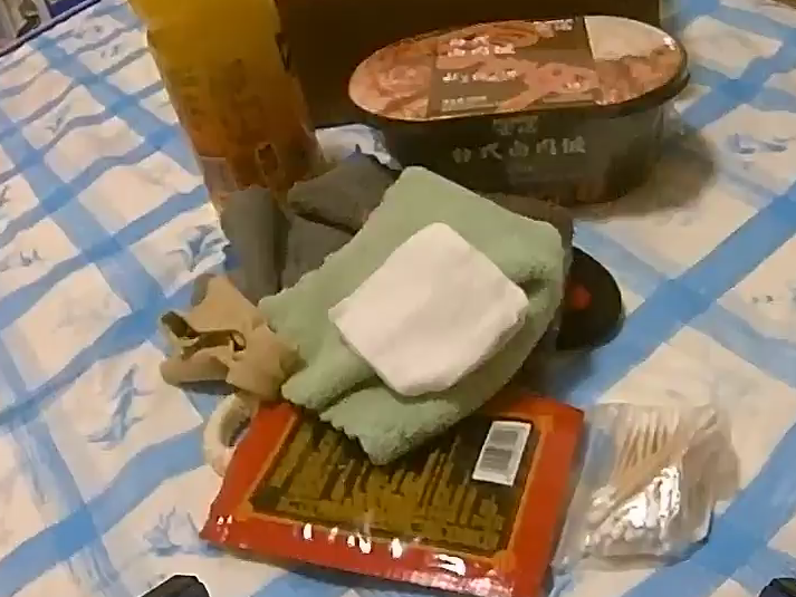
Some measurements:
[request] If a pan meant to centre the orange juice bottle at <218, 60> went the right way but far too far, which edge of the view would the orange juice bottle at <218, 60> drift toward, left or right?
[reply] right
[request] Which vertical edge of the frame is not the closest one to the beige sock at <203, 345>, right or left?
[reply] right
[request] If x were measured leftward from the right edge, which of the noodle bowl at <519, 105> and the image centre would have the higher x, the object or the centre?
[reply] the centre
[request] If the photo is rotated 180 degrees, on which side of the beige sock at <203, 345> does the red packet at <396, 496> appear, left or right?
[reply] left
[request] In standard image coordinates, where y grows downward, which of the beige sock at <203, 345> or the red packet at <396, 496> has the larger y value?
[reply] the red packet
